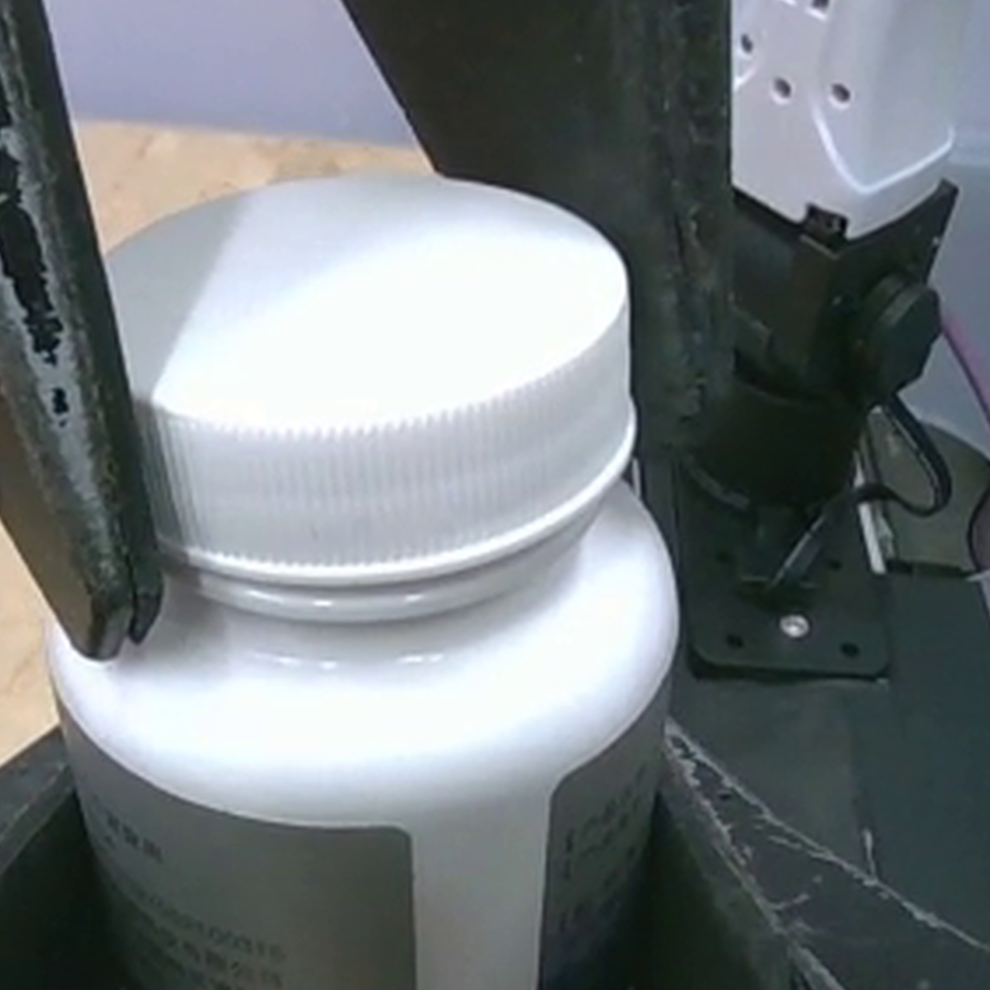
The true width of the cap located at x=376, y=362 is 1.3 in.
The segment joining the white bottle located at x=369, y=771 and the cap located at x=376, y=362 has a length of 1.0 in.
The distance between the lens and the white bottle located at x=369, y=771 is 3.5 in.
